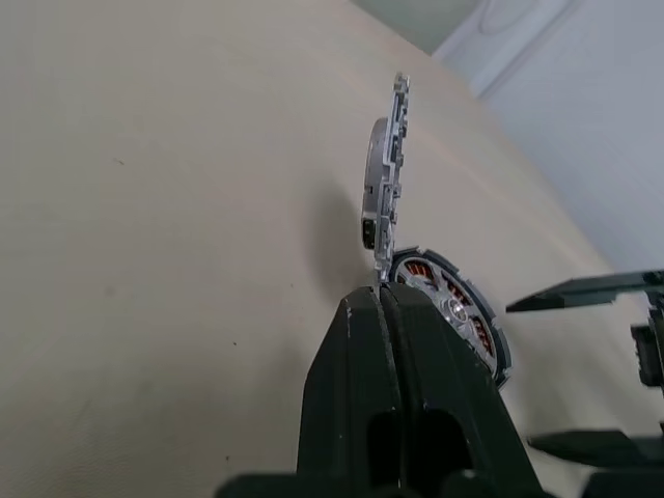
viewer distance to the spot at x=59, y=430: 109 mm.
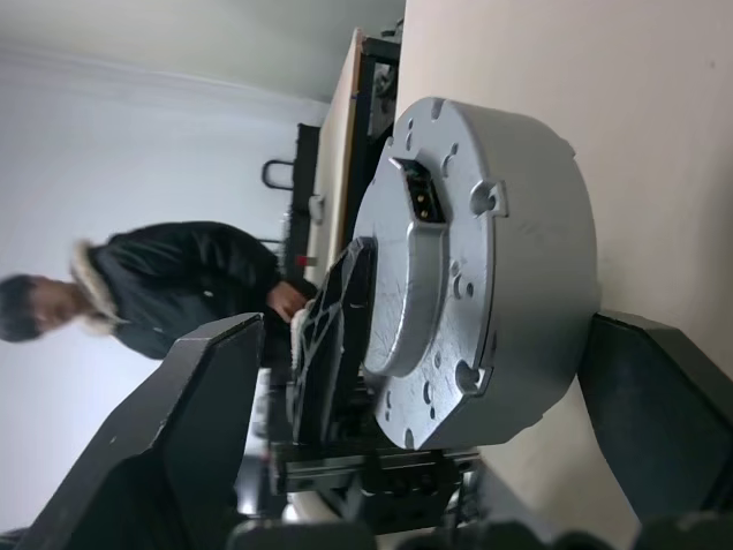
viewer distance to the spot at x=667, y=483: 69 mm.
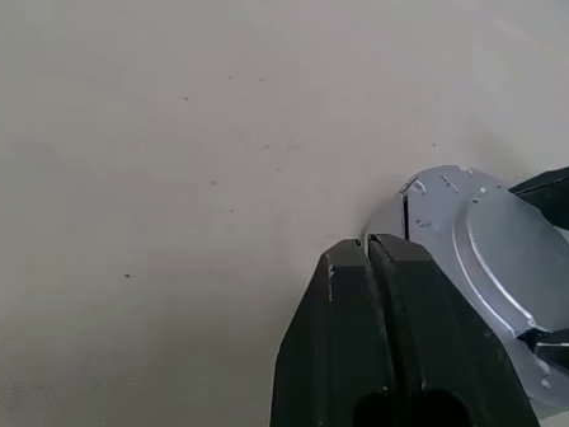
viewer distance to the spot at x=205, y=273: 148 mm.
